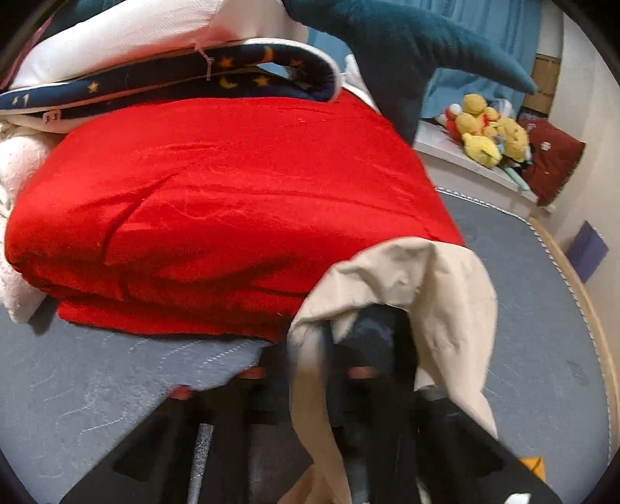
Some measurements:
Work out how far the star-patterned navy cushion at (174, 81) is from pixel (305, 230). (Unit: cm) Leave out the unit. 21.1
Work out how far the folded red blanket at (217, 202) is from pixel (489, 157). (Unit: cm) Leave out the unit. 82.5
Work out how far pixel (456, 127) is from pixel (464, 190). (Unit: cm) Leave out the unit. 28.0
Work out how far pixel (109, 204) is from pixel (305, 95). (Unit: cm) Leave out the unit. 19.6
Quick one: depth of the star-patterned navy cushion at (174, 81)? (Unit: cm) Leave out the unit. 15.2
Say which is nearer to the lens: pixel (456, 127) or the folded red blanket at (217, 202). folded red blanket at (217, 202)
